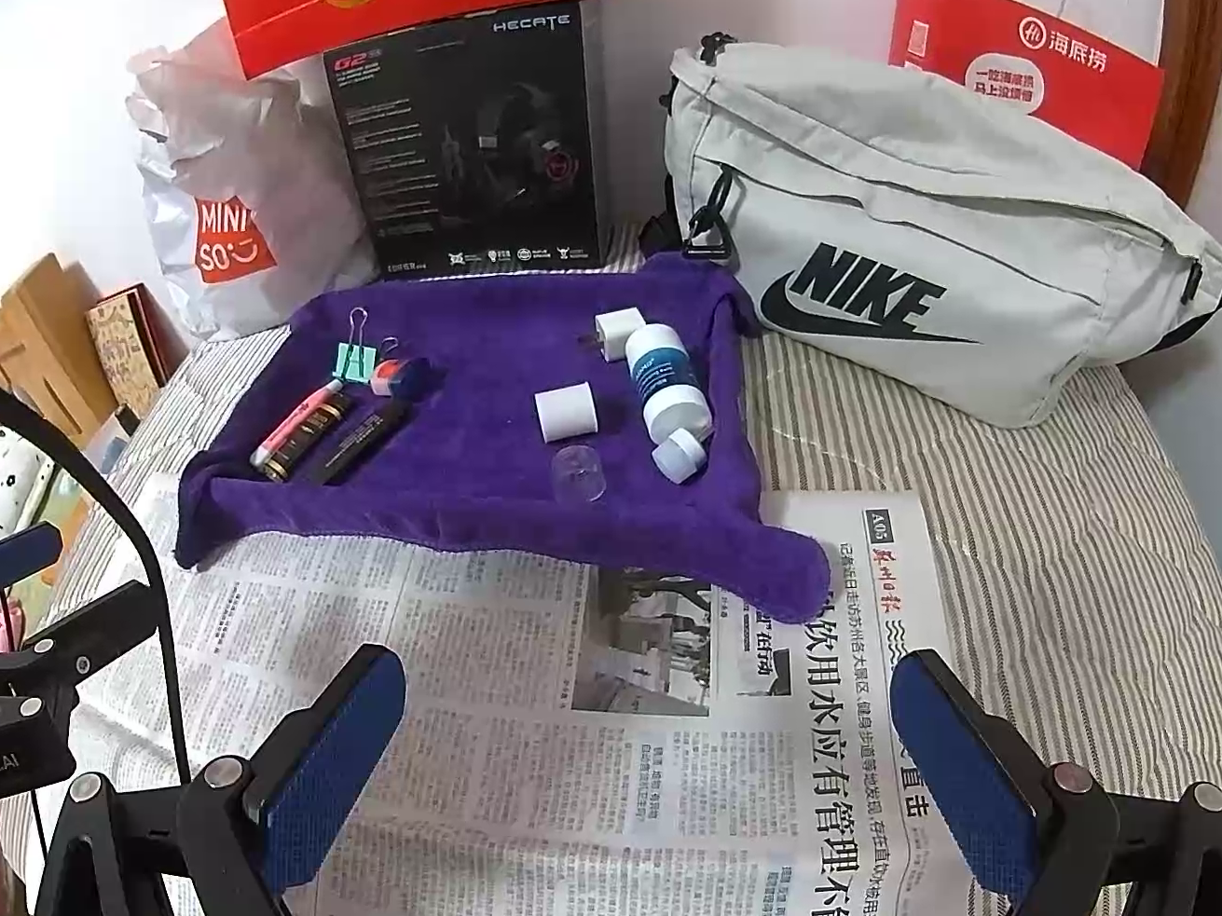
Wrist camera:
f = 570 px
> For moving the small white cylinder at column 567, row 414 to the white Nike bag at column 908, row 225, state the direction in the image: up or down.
up
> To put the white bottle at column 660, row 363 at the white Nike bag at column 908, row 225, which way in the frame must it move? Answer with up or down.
up
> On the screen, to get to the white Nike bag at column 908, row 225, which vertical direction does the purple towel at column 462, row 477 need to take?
up
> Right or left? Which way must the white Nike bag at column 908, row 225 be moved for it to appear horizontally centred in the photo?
left
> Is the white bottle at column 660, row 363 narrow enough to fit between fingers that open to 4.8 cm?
yep
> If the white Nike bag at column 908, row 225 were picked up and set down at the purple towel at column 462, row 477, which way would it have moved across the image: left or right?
left
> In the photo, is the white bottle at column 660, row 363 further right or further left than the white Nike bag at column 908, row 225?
left
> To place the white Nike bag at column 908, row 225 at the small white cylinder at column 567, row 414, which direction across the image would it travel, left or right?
left
